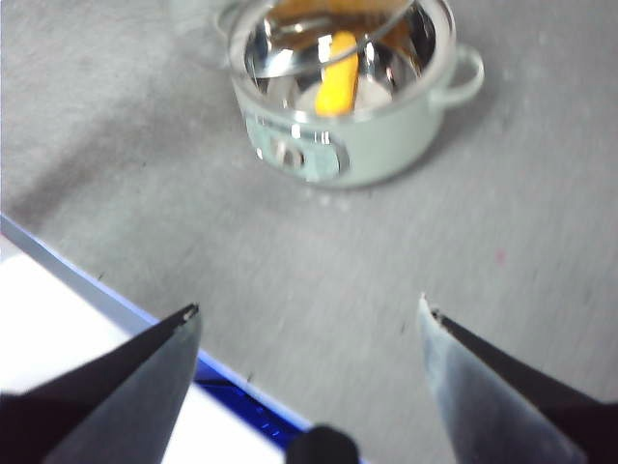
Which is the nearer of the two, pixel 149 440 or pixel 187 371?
pixel 149 440

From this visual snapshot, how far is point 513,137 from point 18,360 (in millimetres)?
612

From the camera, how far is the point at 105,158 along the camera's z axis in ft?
1.914

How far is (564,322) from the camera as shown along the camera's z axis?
42.6cm

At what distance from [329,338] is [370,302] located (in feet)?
0.188

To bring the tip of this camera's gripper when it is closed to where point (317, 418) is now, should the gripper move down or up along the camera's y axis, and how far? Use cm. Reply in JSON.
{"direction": "down", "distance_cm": 14.7}

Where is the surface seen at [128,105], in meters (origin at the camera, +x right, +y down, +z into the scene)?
(-0.266, -0.177, 0.620)

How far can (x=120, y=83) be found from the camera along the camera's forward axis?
2.103ft

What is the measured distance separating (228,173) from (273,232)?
0.106 metres

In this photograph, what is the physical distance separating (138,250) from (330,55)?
32.6 cm

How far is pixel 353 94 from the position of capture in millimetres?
502

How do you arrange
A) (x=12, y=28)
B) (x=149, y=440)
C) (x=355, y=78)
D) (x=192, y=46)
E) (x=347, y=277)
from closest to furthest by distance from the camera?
1. (x=149, y=440)
2. (x=347, y=277)
3. (x=355, y=78)
4. (x=192, y=46)
5. (x=12, y=28)

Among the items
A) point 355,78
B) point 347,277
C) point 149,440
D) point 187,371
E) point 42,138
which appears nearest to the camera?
point 149,440

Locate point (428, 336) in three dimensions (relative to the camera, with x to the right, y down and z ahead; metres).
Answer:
(0.032, 0.030, 0.124)

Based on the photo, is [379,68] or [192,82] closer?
[379,68]

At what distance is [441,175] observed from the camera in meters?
0.515

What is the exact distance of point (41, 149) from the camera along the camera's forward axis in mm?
601

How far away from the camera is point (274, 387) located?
43.0 cm

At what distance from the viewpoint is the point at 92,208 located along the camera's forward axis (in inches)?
21.64

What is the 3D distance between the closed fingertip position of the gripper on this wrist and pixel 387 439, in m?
0.325

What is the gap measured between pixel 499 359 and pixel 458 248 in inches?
15.40

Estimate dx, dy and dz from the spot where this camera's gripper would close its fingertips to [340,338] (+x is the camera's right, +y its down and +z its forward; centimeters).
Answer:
(2.3, 8.1, 32.1)

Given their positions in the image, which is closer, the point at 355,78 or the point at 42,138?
the point at 355,78

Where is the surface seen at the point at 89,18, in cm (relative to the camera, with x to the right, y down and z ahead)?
(-37.3, -34.7, 71.6)

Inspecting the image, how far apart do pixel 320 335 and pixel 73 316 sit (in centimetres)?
27.6

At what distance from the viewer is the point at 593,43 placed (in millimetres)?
575

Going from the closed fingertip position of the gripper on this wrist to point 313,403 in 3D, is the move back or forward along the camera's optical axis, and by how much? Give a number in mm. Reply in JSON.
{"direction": "forward", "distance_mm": 296}
